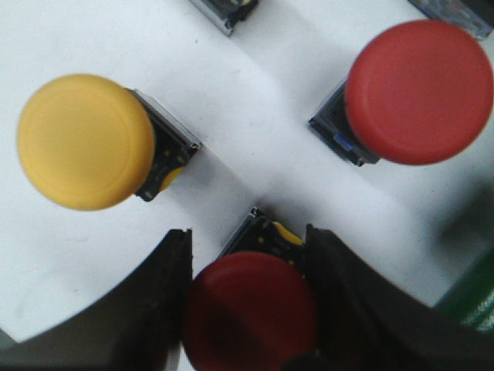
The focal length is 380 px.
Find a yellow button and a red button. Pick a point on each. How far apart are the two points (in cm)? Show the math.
Yellow button: at (86, 141), depth ≈ 10.4 cm
Red button: at (252, 312), depth ≈ 10.0 cm
Difference across the image ≈ 6.4 cm
Depth difference = 10.4 − 10.0 = 0.4 cm
Distance = √(difference across the image² + depth difference²) = √(6.4² + 0.4²) = 6.4 cm
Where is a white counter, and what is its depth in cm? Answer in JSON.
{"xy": [255, 100], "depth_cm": 17.6}
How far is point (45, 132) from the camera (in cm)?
10.5
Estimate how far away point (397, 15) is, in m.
0.17
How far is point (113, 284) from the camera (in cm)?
18.5
